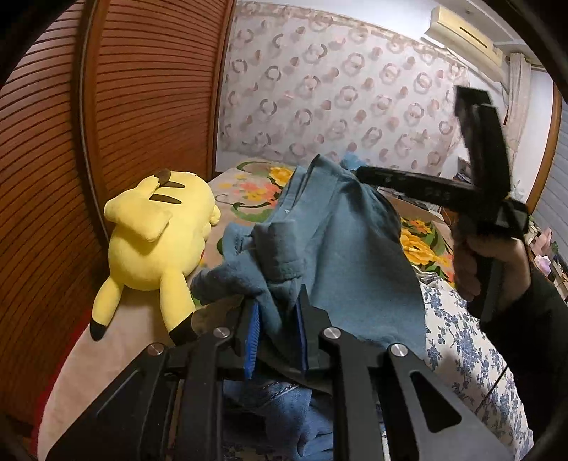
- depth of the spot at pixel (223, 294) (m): 0.11
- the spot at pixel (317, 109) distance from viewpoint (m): 1.56
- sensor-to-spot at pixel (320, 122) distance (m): 1.62
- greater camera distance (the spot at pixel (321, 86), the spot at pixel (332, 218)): spot at pixel (321, 86)
